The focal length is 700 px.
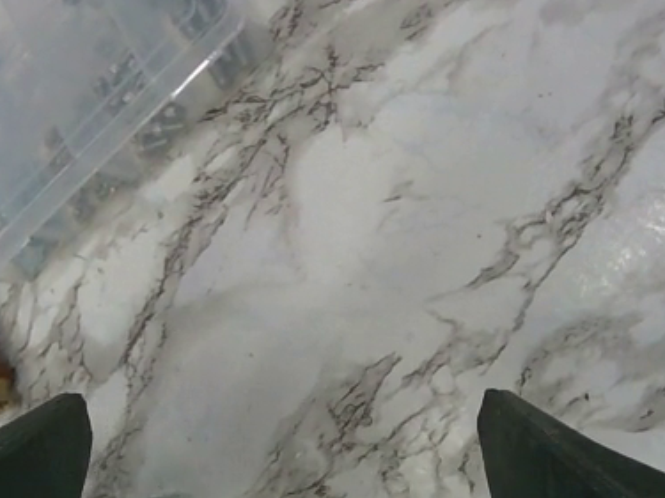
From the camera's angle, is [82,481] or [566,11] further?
[566,11]

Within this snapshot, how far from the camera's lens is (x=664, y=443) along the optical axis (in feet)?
0.769

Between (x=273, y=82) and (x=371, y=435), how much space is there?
164 millimetres

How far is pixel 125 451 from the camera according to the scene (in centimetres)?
33.6

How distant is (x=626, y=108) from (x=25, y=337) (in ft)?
1.034

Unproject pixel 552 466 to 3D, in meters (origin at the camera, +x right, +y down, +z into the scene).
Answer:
(0.033, 0.033, 0.103)

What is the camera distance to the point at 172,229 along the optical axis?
0.341m

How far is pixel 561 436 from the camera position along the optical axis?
0.363 feet

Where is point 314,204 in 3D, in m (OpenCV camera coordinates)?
(-0.008, -0.019, 0.307)

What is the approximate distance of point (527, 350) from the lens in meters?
0.259

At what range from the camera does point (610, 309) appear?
0.249 m

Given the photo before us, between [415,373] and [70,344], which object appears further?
[70,344]

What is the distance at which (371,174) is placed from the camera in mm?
298

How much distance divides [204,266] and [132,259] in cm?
4.5

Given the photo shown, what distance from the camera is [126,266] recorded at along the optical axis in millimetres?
350

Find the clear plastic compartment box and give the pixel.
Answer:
(68, 59)

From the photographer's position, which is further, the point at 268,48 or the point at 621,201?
the point at 268,48

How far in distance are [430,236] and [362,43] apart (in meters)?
0.091
